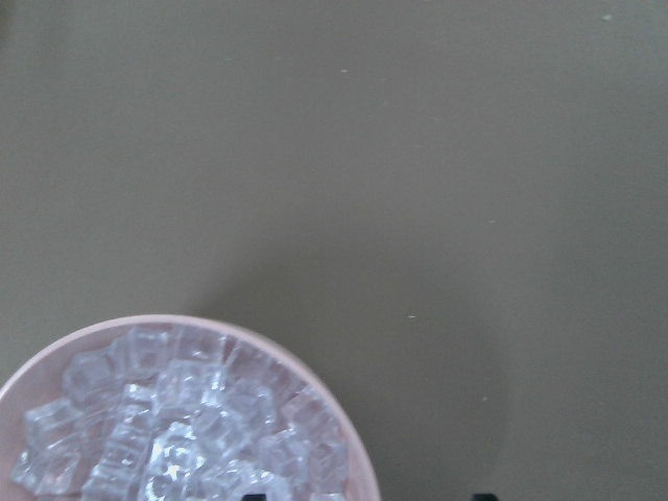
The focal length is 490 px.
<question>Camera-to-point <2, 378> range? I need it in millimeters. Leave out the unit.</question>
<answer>314</answer>
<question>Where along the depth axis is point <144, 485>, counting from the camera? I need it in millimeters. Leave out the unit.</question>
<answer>254</answer>
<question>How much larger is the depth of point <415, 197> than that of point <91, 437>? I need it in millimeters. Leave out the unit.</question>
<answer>51</answer>
